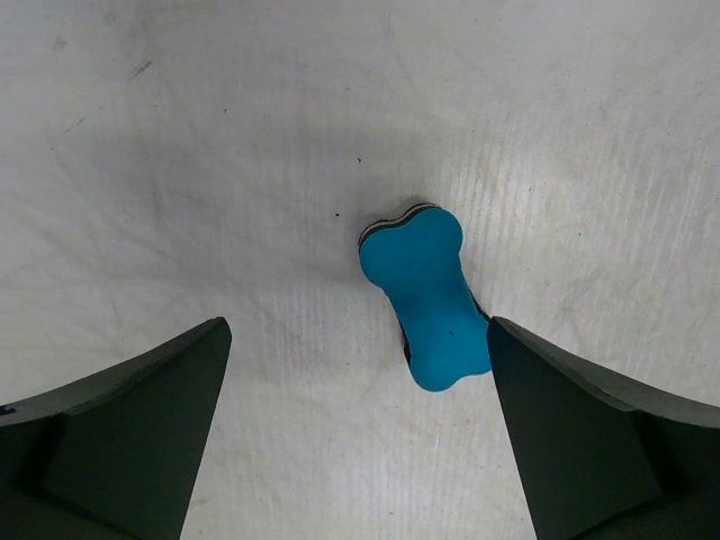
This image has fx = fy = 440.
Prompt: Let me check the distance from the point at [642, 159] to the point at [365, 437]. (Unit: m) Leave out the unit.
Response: 0.170

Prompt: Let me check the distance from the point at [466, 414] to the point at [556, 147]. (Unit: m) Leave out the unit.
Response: 0.124

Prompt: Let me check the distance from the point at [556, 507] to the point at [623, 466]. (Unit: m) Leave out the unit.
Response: 0.033

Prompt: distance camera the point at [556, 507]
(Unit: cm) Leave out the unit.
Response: 9.9

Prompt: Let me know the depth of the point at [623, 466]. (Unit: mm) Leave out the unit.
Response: 74

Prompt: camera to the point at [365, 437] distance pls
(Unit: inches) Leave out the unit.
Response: 8.3

